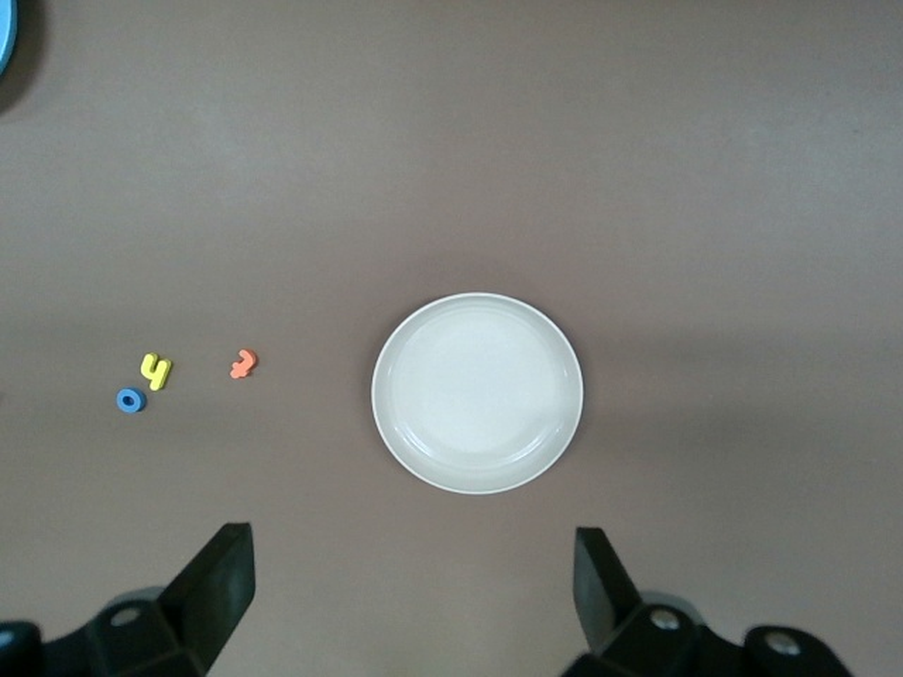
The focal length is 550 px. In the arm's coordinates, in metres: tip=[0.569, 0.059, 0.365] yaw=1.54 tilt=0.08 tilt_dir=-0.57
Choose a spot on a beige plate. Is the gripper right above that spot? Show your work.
Beige plate: at (477, 392)
Spot straight below the gripper: (456, 332)
Gap right in the image ≈ 0.020 m
Gap up in the image ≈ -0.060 m
Image right, in the arm's axes = (cos(yaw), sin(yaw)) = (cos(1.54), sin(1.54)) = (0.031, 1.000)
Image up, in the arm's axes = (-sin(yaw), cos(yaw)) = (-1.000, 0.031)
Move = gap right × image right + gap up × image up = 0.020 × (0.031, 1.000) + (-0.060) × (-1.000, 0.031) = (0.061, 0.018) m
Goal = tip + move = (0.569, 0.059) + (0.061, 0.018) = (0.630, 0.077) m
Distance to move = √(0.061² + 0.018²) = 0.064 m
Lined up (within 0.02 m)? 0.064 ≥ 0.02, so no
